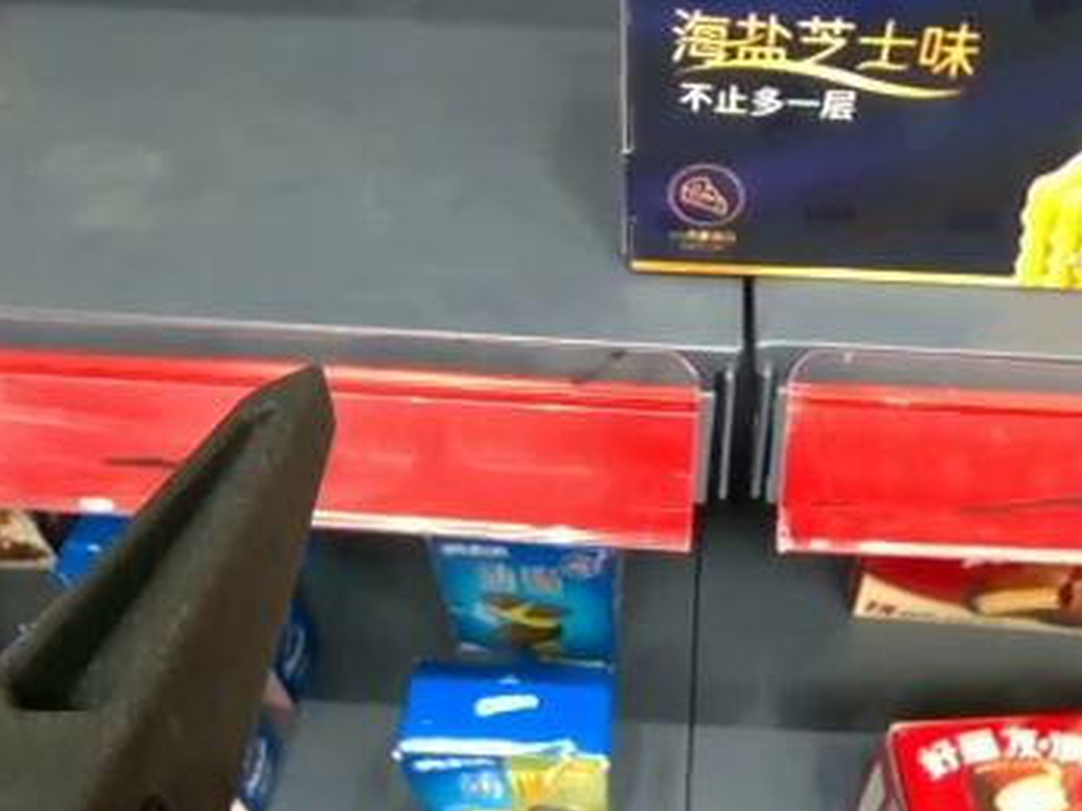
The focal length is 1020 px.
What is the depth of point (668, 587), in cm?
66.9
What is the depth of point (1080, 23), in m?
0.19
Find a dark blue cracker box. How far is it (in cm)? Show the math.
Position in the image: (506, 734)
Edges: (397, 757), (609, 757)
Apparent size = 609 - 397 = 212 px
Real size ~ 10.1 cm
Distance = focal length * real size / apparent size = 1020 * 10.1 / 212 = 48.6 cm
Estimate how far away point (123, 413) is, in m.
0.23
